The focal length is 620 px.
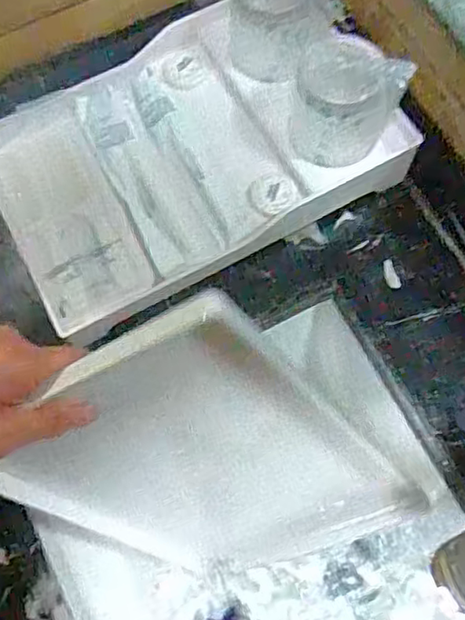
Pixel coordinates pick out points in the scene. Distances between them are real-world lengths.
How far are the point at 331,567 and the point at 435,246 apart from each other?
11.49 inches

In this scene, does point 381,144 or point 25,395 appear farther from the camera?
point 381,144

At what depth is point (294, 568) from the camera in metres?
0.539

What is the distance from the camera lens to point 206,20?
0.553 meters

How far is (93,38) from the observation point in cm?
54.0

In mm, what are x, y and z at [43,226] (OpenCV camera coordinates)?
(-160, -71, 527)

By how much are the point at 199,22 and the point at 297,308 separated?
0.884 feet

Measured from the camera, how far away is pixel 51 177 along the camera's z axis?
540 mm

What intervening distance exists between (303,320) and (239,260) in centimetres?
7.5

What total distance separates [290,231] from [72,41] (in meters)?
0.248

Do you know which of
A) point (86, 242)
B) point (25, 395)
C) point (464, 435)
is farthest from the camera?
point (86, 242)

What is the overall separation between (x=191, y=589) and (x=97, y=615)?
0.083m

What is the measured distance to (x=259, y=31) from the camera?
1.690 feet

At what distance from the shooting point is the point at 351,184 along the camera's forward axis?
496 millimetres

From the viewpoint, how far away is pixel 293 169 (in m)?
0.509

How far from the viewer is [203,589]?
537 mm

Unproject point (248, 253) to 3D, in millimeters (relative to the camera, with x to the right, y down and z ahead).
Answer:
(14, -47, 516)

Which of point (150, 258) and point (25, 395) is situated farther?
point (150, 258)

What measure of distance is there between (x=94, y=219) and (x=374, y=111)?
24.4 cm

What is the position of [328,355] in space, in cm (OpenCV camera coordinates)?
(8.1, 3.9, 51.4)

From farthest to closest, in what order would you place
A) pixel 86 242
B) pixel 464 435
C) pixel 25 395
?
pixel 86 242 → pixel 464 435 → pixel 25 395

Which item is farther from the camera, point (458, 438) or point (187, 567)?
point (187, 567)

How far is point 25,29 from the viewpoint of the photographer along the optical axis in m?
0.507
